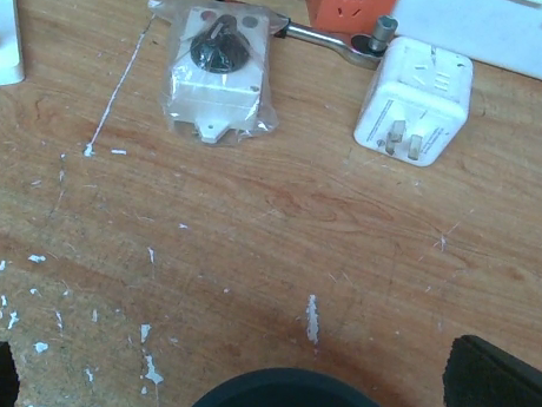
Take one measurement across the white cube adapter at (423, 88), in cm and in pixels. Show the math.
Actual size ≈ 7.5 cm
Edge pixels: (398, 158), (438, 48)
Apparent size = √((438 − 398)² + (158 − 48)²) = 117 px
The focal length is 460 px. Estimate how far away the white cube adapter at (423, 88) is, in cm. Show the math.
Depth = focal length × actual size / apparent size = 460 × 7.5 / 117 = 29.5 cm
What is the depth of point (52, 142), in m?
0.295
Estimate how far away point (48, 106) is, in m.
0.311
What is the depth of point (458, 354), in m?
0.090
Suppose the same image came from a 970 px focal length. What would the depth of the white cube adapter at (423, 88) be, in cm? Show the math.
Depth = focal length × actual size / apparent size = 970 × 7.5 / 117 = 62.2 cm
